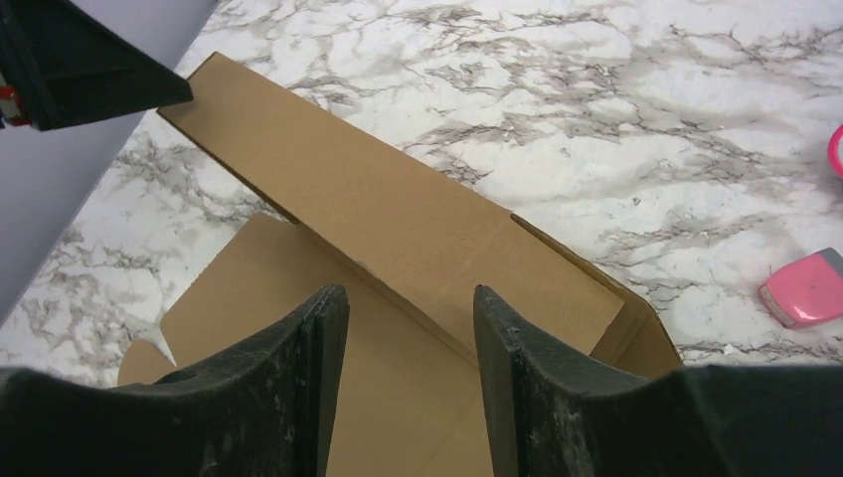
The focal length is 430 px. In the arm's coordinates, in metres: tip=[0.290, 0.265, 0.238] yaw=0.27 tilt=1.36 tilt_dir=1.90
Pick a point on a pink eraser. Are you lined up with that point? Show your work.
Pink eraser: pixel (800, 292)
Going straight down, the gripper lands at: (496, 390)
Gap right in the picture ≈ 0.216 m
Gap up in the picture ≈ 0.050 m
Picture right, in the arm's axes = (cos(yaw), sin(yaw)) = (cos(0.27), sin(0.27)) = (0.964, 0.267)
Picture up, in the arm's axes = (-sin(yaw), cos(yaw)) = (-0.267, 0.964)
Move = gap right · picture right + gap up · picture up = 0.216 · (0.964, 0.267) + 0.050 · (-0.267, 0.964) = (0.195, 0.106) m
Target = tip + move = (0.290, 0.265) + (0.195, 0.106) = (0.485, 0.371) m
Length of the move = √(0.195² + 0.106²) = 0.222 m
Lined up (within 0.02 m)? 0.222 ≥ 0.02, so no
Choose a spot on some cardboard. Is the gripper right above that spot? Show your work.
Cardboard: pixel (396, 234)
Going straight down, the gripper lands at: (496, 390)
Gap right in the picture ≈ -0.018 m
Gap up in the picture ≈ 0.045 m
Picture right, in the arm's axes = (cos(yaw), sin(yaw)) = (cos(0.27), sin(0.27)) = (0.964, 0.267)
Picture up, in the arm's axes = (-sin(yaw), cos(yaw)) = (-0.267, 0.964)
Move = gap right · picture right + gap up · picture up = -0.018 · (0.964, 0.267) + 0.045 · (-0.267, 0.964) = (-0.029, 0.039) m
Target = tip + move = (0.290, 0.265) + (-0.029, 0.039) = (0.261, 0.304) m
Length of the move = √((-0.029)² + 0.039²) = 0.049 m
Lined up (within 0.02 m)? 0.049 ≥ 0.02, so no
